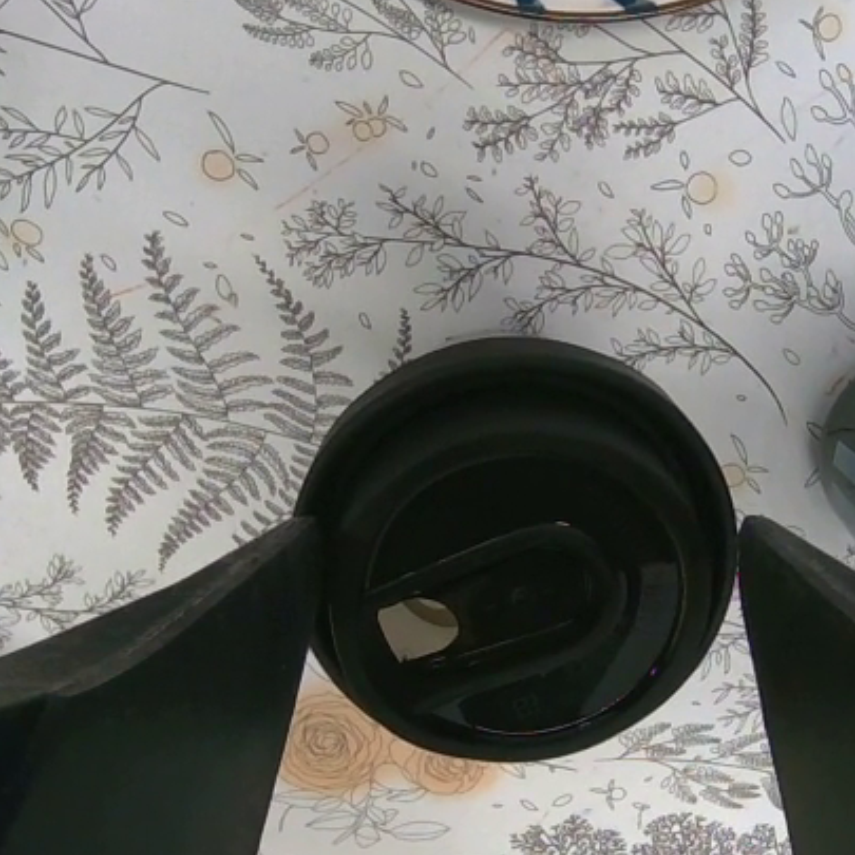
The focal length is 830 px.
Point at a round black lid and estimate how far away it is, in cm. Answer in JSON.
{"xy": [518, 503], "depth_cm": 14.6}
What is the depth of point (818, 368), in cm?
25.8
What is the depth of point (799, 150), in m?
0.238
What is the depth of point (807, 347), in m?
0.255
